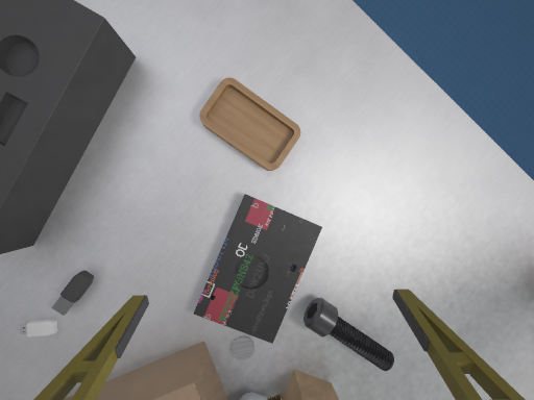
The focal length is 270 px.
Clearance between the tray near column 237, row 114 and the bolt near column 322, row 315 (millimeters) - 133 millimeters
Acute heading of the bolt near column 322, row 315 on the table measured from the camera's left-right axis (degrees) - 35 deg
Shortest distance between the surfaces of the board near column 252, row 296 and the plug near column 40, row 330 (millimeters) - 128 millimeters
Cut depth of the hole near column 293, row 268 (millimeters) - 6 millimeters
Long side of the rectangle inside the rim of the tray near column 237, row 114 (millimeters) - 77 millimeters
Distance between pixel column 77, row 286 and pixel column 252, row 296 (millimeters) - 158 millimeters
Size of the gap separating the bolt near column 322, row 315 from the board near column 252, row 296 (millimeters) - 20 millimeters
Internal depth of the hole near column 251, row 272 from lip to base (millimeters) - 6 millimeters
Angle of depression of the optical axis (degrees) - 84 deg
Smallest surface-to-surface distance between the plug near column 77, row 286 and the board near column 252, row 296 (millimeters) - 99 millimeters
